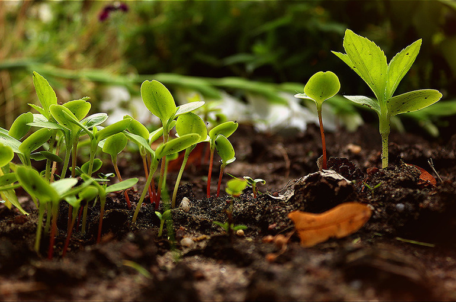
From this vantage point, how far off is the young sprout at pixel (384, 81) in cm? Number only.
22.6

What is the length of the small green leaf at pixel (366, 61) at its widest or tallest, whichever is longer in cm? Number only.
3.4

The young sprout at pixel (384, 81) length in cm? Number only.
6.2

